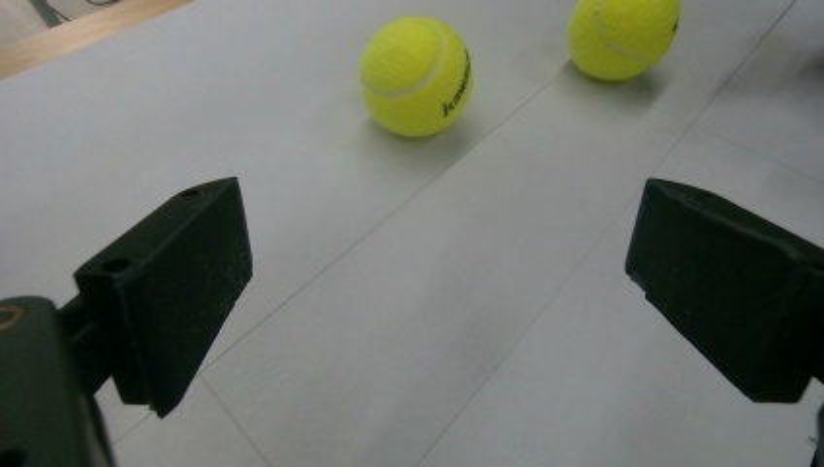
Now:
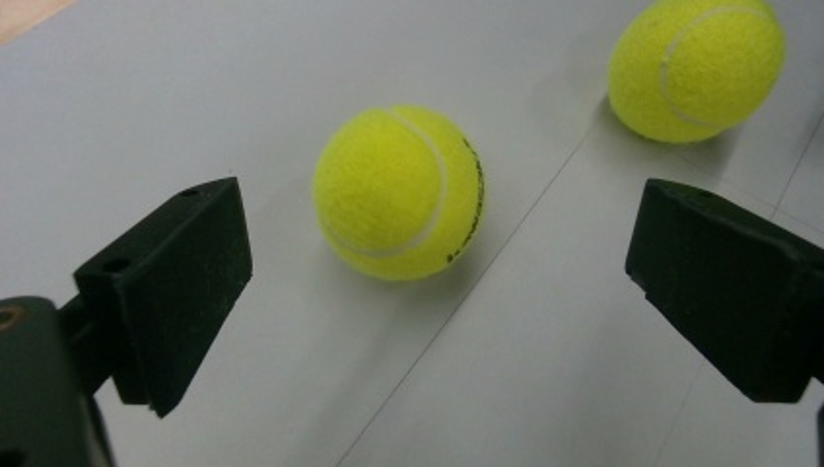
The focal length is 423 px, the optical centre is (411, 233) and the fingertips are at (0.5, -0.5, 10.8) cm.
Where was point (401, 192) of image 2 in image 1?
[416, 48]
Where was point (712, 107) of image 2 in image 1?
[630, 37]
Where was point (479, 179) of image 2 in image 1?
[466, 59]
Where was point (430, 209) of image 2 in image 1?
[433, 61]
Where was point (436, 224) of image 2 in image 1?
[436, 73]
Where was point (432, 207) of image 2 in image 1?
[434, 60]
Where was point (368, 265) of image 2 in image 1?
[390, 111]
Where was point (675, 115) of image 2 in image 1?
[607, 47]
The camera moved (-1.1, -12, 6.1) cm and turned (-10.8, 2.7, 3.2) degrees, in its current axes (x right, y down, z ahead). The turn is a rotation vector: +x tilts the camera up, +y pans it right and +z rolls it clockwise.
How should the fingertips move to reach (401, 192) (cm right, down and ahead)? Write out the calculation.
Same point in image 1: (416, 48)
Lens distortion: small
Without the rotation = (416, 48) rotated by (10.8, -2.7, -3.2) degrees = (382, -57)
Parallax in y = -57 − 192 = -249 px
Pixels from centre = -57 − 233 = -290 px
Depth = (focal length × move down − pixels from centre × move ahead) / parallax = (423 × (-12) − (-290) × 6.1) / (-249) = (-5076 − (-1769)) / (-249) = -3307 / (-249) = 13.3 cm
Right of the camera = (x − centre x) × depth / focal length = (401 − 411) × 13.3 / 423 = -0.3 cm
Down from the camera = (y − centre y) × depth / focal length = (192 − 233) × 13.3 / 423 = -1.3 cm
From the fingertips = (right, down, depth) − fingertips = (-0.3, -1.3, 13.3) − (0.5, -0.5, 10.8) = (-0.8, -0.8, 2.5) cm
Would closing now pinch that exact spot? no
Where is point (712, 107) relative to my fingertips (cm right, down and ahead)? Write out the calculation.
Same point in image 1: (630, 37)
Lens distortion: small
Without the rotation = (630, 37) rotated by (10.8, -2.7, -3.2) degrees = (615, -77)
Parallax in y = -77 − 107 = -184 px
Pixels from centre = -77 − 233 = -310 px
Depth = (focal length × move down − pixels from centre × move ahead) / parallax = (423 × (-12) − (-310) × 6.1) / (-184) = (-5076 − (-1891)) / (-184) = -3185 / (-184) = 17.3 cm
Right of the camera = (x − centre x) × depth / focal length = (712 − 411) × 17.3 / 423 = 12.3 cm
Down from the camera = (y − centre y) × depth / focal length = (107 − 233) × 17.3 / 423 = -5.2 cm
From the fingertips = (right, down, depth) − fingertips = (12.3, -5.2, 17.3) − (0.5, -0.5, 10.8) = (11.8, -4.7, 6.5) cm
Would closing now pinch that exact spot? no
